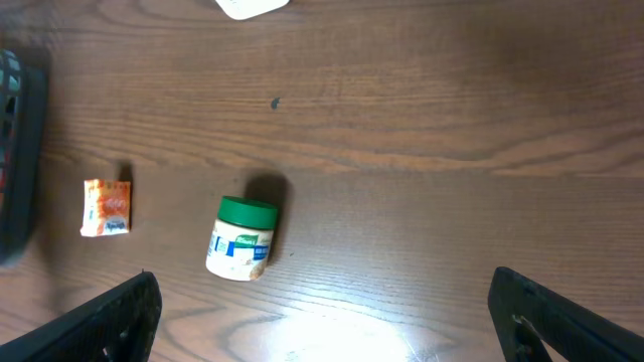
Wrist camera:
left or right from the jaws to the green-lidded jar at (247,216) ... left
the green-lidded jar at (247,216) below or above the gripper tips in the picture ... above
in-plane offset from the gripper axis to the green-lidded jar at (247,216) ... left: 3.1 in, down: 4.3 in
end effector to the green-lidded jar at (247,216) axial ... 9.0 in
